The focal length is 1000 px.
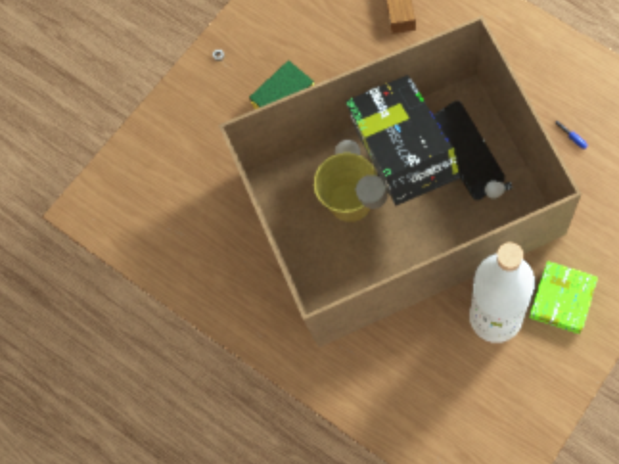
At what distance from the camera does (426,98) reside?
1.54 m

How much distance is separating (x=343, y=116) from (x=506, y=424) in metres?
0.51

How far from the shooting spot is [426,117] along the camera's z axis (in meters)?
1.35

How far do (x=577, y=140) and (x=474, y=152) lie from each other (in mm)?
166

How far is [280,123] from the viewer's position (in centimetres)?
144.2

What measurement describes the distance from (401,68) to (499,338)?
0.41m

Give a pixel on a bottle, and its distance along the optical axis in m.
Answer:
(501, 294), 1.215 m

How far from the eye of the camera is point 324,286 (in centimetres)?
146.8

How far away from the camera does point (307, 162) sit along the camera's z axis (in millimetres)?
1534

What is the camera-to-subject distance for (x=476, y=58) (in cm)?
149.7

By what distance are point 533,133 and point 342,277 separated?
0.35 meters

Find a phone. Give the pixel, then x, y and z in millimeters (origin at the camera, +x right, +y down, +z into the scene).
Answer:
[468, 150], at (234, -120, 1460)

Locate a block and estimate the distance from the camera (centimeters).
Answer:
[399, 4], 156.8 centimeters

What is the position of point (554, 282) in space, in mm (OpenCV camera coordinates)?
(350, 73, 1402)

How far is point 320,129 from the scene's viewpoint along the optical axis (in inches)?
59.42

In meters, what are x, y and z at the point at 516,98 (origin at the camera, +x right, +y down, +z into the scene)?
(0.291, -0.188, 1.385)

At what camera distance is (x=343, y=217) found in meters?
1.46

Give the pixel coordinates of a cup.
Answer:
(342, 185)
